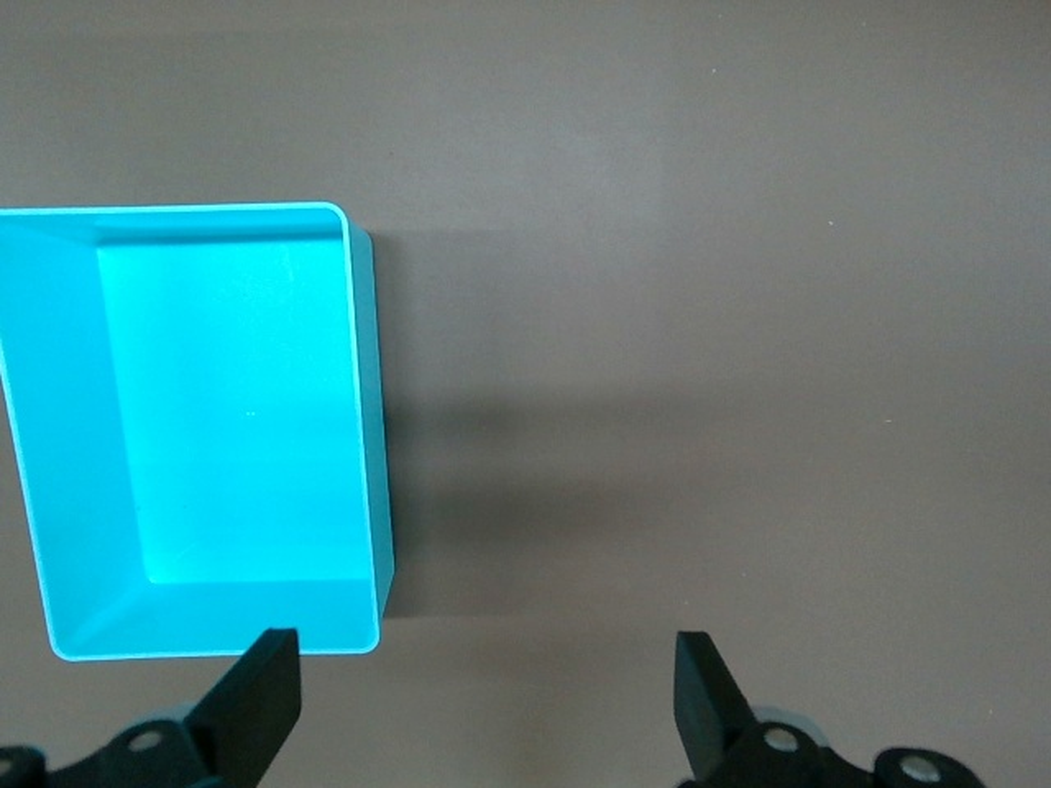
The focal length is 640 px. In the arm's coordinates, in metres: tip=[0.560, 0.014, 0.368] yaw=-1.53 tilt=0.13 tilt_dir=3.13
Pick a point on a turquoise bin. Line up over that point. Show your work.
Turquoise bin: pixel (363, 411)
Going straight down, the gripper lands at: (520, 379)
Error right in the image: about -0.107 m
Error up in the image: about -0.003 m
Image right, in the arm's axes = (cos(yaw), sin(yaw)) = (cos(-1.53), sin(-1.53)) = (0.041, -0.999)
Image up, in the arm's axes = (-sin(yaw), cos(yaw)) = (0.999, 0.041)
Move = error right * image right + error up * image up = -0.107 * (0.041, -0.999) + (-0.003) * (0.999, 0.041) = (-0.007, 0.107) m
New position = tip + move = (0.560, 0.014) + (-0.007, 0.107) = (0.553, 0.121) m
Distance to move = sqrt((-0.007)^2 + 0.107^2) = 0.107 m
Lined up already (within 0.02 m)? 0.107 >= 0.02, so no
